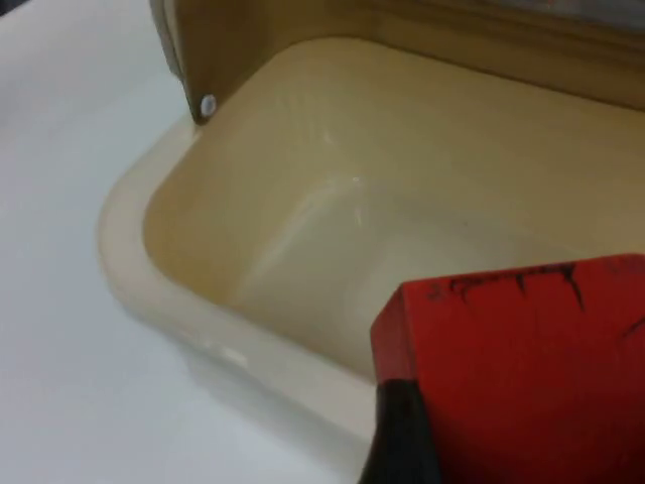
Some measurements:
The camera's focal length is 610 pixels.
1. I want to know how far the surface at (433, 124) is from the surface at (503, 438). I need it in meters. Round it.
0.34 meters.
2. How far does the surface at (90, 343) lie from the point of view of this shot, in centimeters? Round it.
42 centimeters.
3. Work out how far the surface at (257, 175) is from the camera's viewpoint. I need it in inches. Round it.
17 inches.
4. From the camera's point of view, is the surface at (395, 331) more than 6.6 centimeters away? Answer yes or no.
Yes.
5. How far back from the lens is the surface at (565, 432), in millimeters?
111 millimeters.
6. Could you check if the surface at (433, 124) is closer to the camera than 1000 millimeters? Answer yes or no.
Yes.
